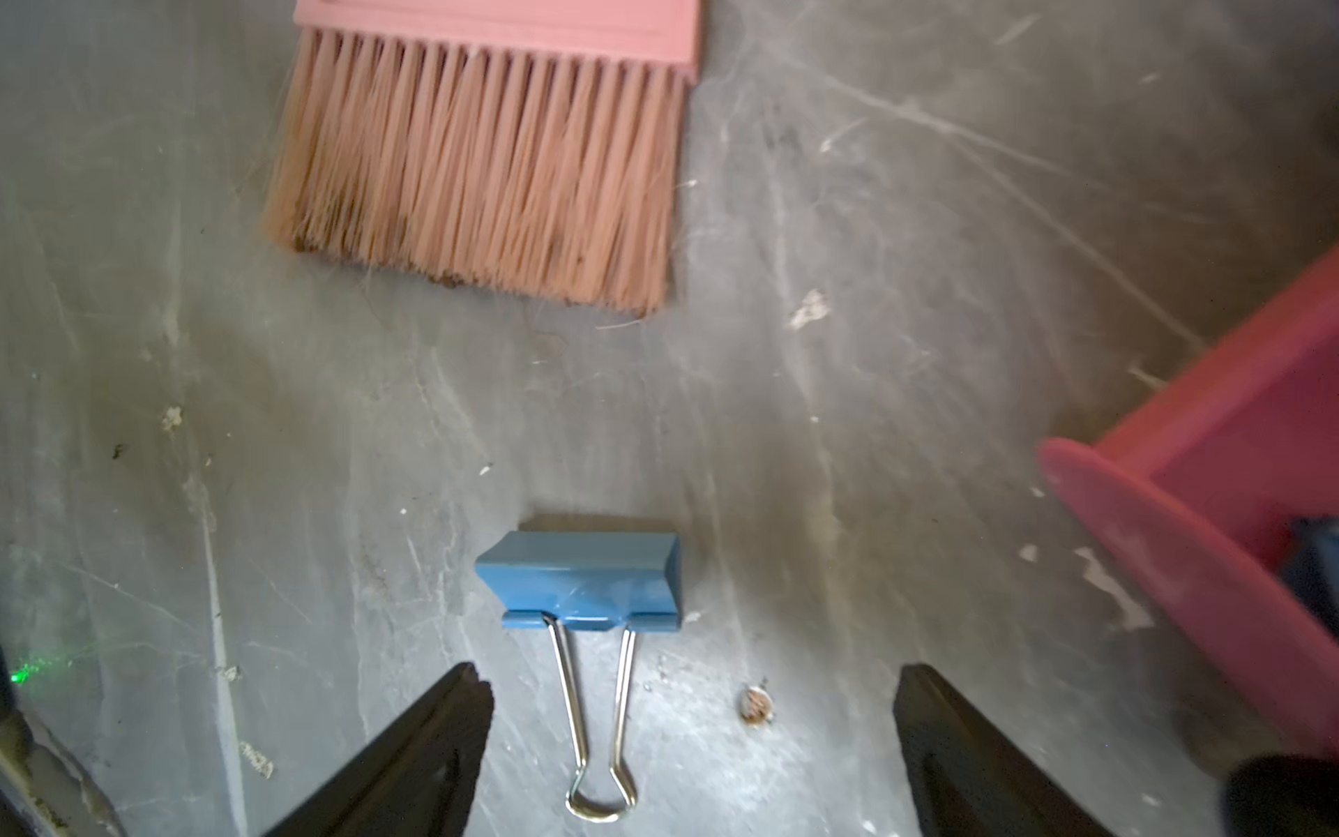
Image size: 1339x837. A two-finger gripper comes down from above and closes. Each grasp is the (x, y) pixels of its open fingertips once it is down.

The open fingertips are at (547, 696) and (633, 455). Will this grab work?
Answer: No

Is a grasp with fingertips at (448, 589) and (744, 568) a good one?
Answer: Yes

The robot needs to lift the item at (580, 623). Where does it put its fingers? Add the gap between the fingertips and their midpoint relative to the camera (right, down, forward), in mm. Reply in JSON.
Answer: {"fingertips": [[451, 585], [741, 564]], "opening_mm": 87, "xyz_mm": [-27, 42, 135]}

